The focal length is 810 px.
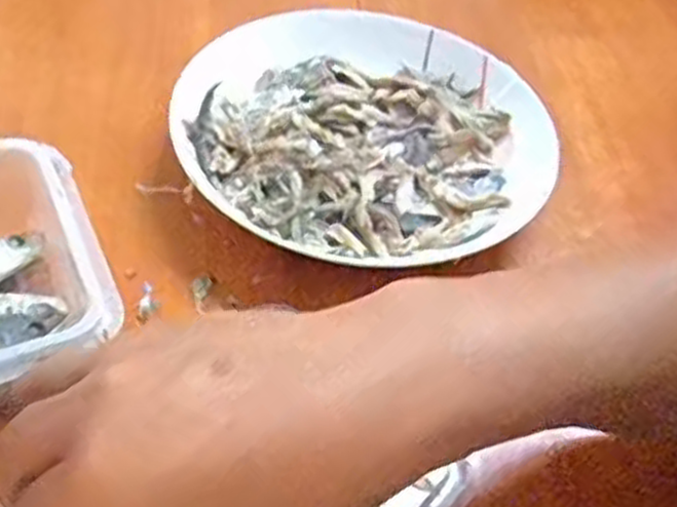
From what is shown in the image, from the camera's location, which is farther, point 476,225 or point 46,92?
point 46,92

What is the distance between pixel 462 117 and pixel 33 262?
0.814 feet

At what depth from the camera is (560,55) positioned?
56.5 cm

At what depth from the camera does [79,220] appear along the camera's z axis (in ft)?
1.151

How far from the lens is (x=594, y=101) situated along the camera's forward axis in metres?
0.533

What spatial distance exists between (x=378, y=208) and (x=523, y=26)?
25.3cm

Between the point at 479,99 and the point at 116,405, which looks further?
the point at 479,99

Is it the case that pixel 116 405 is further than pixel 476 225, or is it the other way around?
pixel 476 225

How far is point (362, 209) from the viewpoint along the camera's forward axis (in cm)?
40.6

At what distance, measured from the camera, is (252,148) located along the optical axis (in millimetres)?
418

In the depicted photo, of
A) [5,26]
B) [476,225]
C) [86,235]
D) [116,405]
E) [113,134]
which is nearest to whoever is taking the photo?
[116,405]

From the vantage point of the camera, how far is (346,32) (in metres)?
0.501

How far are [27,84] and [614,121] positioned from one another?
369mm

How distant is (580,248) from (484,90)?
11.3 cm

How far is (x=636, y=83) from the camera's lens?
54.7cm

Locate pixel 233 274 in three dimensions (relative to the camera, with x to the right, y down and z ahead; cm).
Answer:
(-5.2, 1.0, 39.5)

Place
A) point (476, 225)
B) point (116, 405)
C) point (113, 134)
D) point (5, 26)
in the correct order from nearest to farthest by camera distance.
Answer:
1. point (116, 405)
2. point (476, 225)
3. point (113, 134)
4. point (5, 26)

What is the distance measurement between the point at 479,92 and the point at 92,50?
0.814 ft

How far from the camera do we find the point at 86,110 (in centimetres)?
48.0

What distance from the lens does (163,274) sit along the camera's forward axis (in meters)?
0.394

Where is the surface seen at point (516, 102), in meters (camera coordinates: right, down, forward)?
(0.102, -0.088, 0.473)

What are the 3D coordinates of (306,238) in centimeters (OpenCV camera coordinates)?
(-1.5, -0.7, 38.5)

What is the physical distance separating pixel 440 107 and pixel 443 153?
0.037 meters
